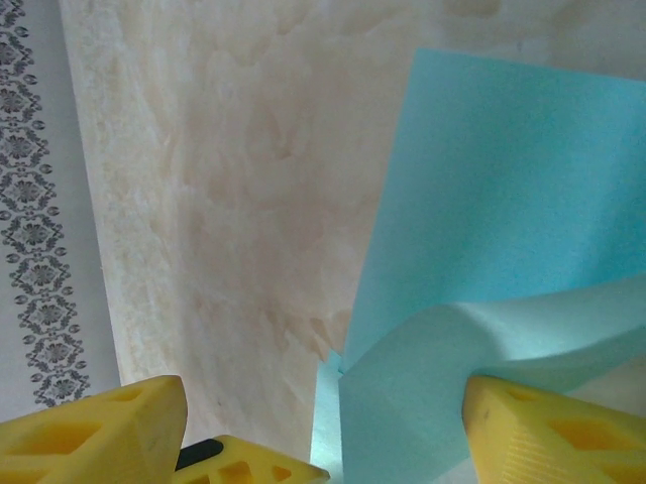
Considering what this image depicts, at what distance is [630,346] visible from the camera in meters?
0.074

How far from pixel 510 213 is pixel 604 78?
0.101 ft

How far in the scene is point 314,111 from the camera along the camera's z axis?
0.138 m

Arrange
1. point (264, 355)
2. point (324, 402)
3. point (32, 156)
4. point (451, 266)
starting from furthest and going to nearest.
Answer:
point (32, 156) → point (264, 355) → point (324, 402) → point (451, 266)

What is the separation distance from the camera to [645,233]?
71 mm

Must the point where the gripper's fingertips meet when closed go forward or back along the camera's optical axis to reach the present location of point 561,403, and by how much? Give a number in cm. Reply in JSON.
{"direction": "back", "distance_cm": 1.9}

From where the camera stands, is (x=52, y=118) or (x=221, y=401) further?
(x=52, y=118)

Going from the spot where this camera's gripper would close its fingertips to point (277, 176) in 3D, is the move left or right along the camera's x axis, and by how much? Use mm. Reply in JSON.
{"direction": "left", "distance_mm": 20}

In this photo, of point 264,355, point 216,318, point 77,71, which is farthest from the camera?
point 77,71

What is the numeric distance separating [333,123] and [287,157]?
0.099 feet

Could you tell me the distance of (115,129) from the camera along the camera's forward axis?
0.366m

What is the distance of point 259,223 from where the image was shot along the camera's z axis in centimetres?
18.1

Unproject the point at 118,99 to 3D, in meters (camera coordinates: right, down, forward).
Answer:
(-0.178, -0.128, 0.342)

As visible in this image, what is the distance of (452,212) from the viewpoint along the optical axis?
0.101 meters

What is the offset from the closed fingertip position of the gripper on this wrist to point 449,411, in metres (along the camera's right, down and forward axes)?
(0.035, 0.011, 0.017)

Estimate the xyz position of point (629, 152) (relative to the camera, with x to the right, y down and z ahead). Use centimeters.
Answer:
(5.5, -1.7, 7.1)

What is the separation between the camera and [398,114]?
4.34 inches

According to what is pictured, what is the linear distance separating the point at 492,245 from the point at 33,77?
2.147ft

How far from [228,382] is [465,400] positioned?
182 millimetres

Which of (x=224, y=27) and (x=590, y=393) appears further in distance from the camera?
(x=224, y=27)

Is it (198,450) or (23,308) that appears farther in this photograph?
(23,308)

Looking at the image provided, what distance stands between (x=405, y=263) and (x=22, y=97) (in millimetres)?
627

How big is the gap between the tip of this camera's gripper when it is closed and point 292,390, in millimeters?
95

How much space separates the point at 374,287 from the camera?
12.8cm

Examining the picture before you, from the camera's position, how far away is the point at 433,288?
4.34 inches

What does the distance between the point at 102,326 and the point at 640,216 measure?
0.682 m

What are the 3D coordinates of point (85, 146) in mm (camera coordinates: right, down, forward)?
(-306, -128, 505)
